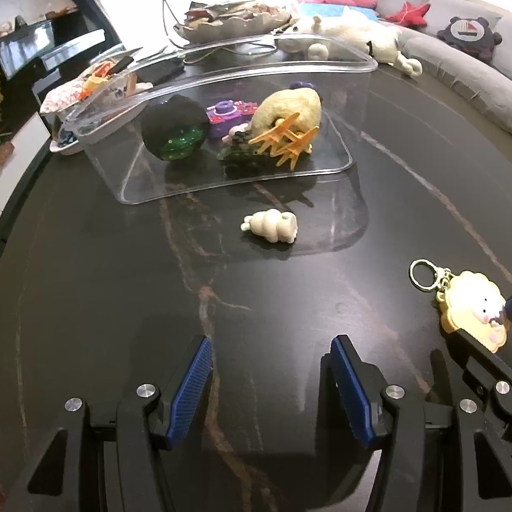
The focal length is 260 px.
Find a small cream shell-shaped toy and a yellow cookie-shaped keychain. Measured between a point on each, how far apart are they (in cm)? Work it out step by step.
Small cream shell-shaped toy: pixel (275, 226), depth ≈ 15.7 cm
Yellow cookie-shaped keychain: pixel (471, 302), depth ≈ 12.5 cm
Gap across the image ≈ 12.8 cm
Depth gap = 15.7 - 12.5 = 3.2 cm
Straight-line distance = √(gap across the image² + depth gap²) = √(12.8² + 3.2²) = 13.2 cm
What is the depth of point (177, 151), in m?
0.166
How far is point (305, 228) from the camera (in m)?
0.174
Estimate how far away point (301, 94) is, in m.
0.159
